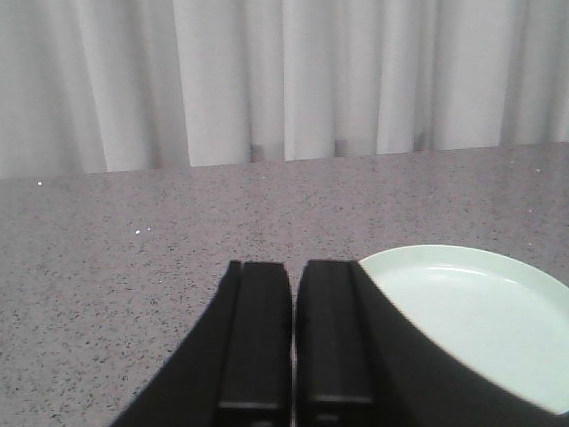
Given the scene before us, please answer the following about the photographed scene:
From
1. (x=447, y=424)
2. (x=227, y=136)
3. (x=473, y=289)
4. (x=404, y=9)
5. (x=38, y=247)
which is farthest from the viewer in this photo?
(x=227, y=136)

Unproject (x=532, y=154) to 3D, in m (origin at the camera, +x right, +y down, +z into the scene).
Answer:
(0.348, -0.083, 0.686)

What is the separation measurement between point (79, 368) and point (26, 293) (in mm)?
125

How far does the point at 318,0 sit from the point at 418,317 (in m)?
0.428

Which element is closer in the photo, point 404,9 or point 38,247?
point 38,247

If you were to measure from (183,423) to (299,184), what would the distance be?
56.6 centimetres

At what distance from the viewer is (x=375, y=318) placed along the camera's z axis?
8.7 centimetres

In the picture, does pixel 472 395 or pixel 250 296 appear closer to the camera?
pixel 472 395

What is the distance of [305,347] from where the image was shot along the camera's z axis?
0.290ft

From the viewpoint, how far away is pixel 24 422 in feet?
1.059

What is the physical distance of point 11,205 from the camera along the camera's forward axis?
2.021 feet

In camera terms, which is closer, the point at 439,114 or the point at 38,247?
the point at 38,247

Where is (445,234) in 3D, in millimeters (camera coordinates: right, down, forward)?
(163, 21, 500)

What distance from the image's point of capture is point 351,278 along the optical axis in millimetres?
107

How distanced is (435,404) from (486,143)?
0.708 meters

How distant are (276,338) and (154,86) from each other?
658 millimetres

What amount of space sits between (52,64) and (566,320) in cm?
66.4

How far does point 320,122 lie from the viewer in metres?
0.693

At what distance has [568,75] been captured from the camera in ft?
2.199

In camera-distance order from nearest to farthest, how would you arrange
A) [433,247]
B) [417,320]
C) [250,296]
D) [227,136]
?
1. [250,296]
2. [417,320]
3. [433,247]
4. [227,136]

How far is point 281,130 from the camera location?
722 millimetres

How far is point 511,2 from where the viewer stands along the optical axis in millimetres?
614

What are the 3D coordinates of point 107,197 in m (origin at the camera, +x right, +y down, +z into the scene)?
(-0.220, -0.020, 0.622)
